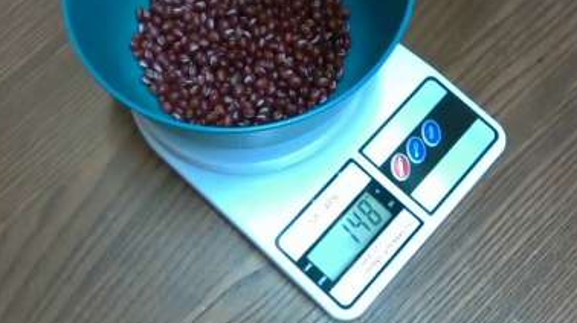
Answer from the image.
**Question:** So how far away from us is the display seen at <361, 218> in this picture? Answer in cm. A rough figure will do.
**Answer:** about 28 cm

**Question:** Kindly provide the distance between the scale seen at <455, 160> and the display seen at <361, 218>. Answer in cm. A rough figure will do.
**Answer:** about 7 cm

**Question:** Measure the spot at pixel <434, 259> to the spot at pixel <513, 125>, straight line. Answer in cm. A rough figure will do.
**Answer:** about 10 cm

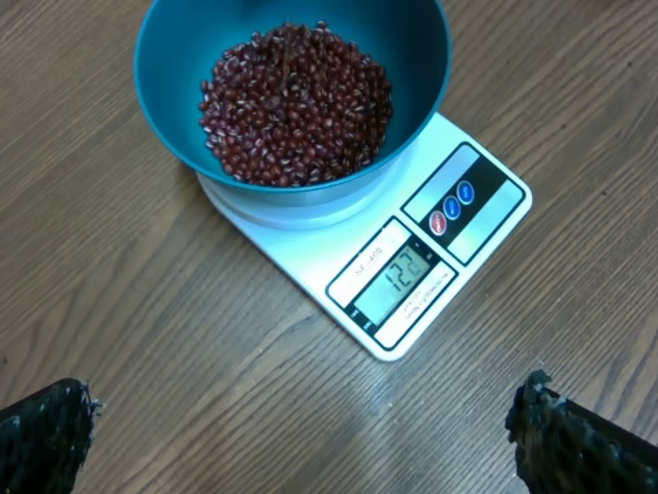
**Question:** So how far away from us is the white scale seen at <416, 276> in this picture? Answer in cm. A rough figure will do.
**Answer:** about 28 cm

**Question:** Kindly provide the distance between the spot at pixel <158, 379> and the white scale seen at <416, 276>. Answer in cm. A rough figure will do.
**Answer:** about 18 cm

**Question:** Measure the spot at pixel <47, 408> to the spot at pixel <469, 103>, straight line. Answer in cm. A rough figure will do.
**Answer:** about 33 cm

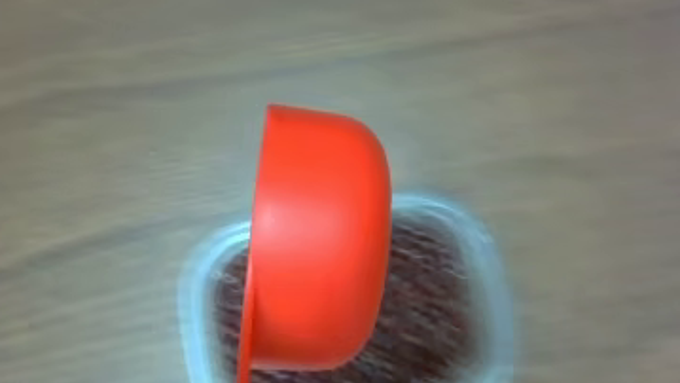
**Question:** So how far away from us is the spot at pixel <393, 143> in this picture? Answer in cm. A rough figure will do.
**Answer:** about 40 cm

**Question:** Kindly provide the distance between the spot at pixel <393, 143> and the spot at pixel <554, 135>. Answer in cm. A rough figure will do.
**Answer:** about 10 cm

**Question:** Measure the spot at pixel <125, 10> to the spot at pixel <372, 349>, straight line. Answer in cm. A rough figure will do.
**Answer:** about 28 cm

